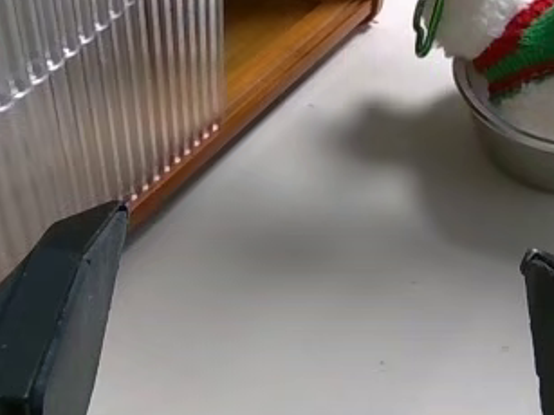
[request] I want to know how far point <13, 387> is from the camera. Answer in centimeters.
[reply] Roughly 6.8 centimeters from the viewpoint.
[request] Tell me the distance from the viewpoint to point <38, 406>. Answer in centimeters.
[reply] About 6.8 centimeters.
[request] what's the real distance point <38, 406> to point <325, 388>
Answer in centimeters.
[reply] They're about 17.5 centimeters apart.
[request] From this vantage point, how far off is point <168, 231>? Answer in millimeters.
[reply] Point <168, 231> sits about 291 millimeters away.
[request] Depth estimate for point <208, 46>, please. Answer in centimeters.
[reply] It's 28.9 centimeters away.
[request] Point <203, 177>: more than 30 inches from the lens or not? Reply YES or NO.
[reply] NO
